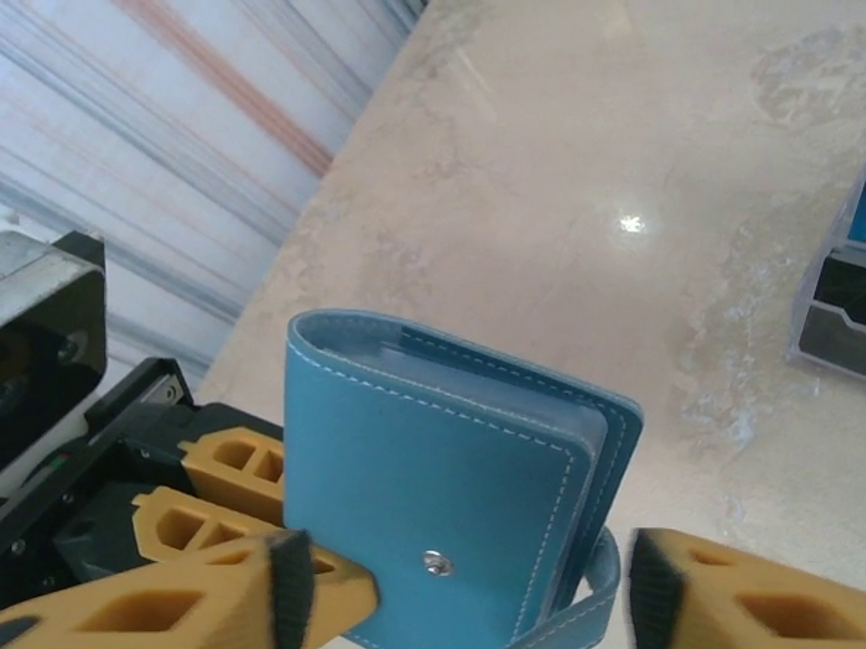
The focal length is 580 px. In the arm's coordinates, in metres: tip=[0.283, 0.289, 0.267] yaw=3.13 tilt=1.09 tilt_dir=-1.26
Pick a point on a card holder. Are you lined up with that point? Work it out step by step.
Card holder: pixel (438, 497)
Spot straight below the gripper: (595, 596)
Offset right in the image ~ -0.019 m
Offset up in the image ~ 0.018 m
Image right, in the arm's axes = (cos(yaw), sin(yaw)) = (cos(3.13), sin(3.13)) = (-1.000, 0.012)
Image up, in the arm's axes = (-sin(yaw), cos(yaw)) = (-0.012, -1.000)
Move = offset right * image right + offset up * image up = -0.019 * (-1.000, 0.012) + 0.018 * (-0.012, -1.000) = (0.019, -0.018) m
Goal = tip + move = (0.283, 0.289) + (0.019, -0.018) = (0.302, 0.271) m
Distance to move = sqrt(0.019**2 + (-0.018)**2) = 0.026 m
Lined up (within 0.02 m)? 0.026 >= 0.02, so no
